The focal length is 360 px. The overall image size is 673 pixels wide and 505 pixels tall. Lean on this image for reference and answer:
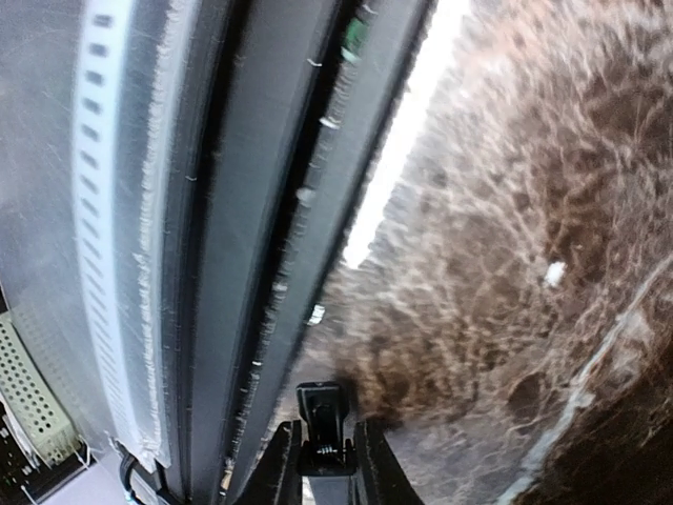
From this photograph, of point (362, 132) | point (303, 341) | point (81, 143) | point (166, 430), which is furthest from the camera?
point (166, 430)

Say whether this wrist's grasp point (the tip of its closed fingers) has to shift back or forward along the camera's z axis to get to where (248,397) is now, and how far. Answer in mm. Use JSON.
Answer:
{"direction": "forward", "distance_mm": 30}

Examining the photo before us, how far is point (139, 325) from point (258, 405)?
0.212 feet

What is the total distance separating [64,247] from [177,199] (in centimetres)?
12.0

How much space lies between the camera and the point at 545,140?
51mm

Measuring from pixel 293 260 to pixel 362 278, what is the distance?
0.060 ft

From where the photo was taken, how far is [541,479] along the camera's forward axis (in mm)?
74

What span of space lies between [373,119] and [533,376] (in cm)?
6.4

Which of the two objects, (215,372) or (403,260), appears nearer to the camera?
(403,260)

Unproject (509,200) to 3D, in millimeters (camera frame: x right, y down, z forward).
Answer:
(33, -9, 58)

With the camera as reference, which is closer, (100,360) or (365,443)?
(365,443)

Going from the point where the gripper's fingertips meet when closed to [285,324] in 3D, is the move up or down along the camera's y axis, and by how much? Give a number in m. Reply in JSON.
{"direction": "up", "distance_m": 0.032}

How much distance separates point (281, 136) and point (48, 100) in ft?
0.461

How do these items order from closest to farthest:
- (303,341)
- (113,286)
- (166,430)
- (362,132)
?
(362,132), (303,341), (113,286), (166,430)

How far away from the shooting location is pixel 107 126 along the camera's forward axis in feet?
0.345

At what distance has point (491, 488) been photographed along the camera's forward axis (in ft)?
0.272

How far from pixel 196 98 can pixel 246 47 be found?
0.021m

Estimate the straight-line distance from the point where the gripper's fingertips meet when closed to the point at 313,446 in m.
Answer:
0.005

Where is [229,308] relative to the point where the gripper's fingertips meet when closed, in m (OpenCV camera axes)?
(-0.030, -0.035, 0.014)

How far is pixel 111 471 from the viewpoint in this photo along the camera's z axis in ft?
1.375

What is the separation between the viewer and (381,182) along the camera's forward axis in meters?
0.070

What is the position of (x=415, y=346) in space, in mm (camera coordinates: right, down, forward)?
(20, 21, 79)

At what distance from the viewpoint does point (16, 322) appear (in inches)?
16.52

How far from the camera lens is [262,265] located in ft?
0.310

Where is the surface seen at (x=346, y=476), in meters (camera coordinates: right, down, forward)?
(0.005, 0.060, 0.085)

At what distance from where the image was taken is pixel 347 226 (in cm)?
7.7

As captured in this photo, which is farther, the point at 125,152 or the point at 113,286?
the point at 113,286
